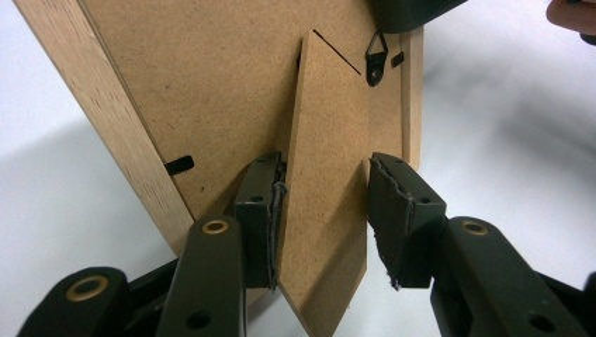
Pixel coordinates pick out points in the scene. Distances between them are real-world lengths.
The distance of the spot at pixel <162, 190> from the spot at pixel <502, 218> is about 18.1 cm.
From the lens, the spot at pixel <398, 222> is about 7.9 cm away.
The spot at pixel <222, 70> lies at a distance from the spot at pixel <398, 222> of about 6.5 cm.
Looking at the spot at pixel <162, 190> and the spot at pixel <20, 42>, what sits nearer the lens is the spot at pixel <162, 190>.
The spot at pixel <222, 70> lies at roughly 8.9 cm from the camera.
